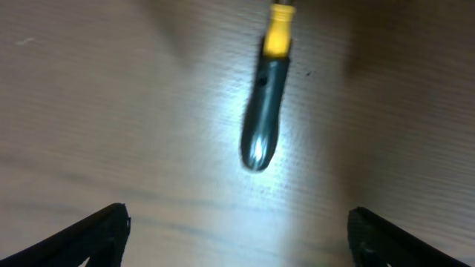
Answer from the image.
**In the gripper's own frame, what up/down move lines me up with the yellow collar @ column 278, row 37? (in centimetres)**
6.3 centimetres up

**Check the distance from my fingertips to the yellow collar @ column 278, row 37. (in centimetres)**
8.7 centimetres

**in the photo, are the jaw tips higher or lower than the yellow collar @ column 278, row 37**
lower

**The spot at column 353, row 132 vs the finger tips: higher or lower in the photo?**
higher

